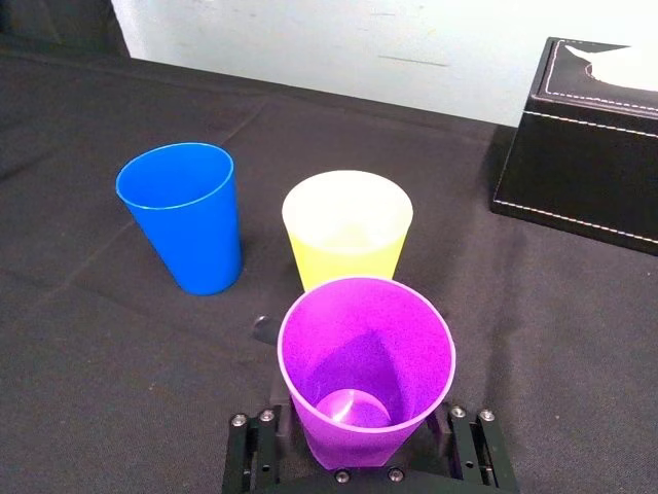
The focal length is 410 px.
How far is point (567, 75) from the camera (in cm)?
27.5
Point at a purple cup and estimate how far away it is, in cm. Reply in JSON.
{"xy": [368, 371], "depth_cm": 19.0}
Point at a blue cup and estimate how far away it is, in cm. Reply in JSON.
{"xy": [182, 216], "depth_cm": 21.1}
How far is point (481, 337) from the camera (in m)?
0.244
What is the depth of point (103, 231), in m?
0.314
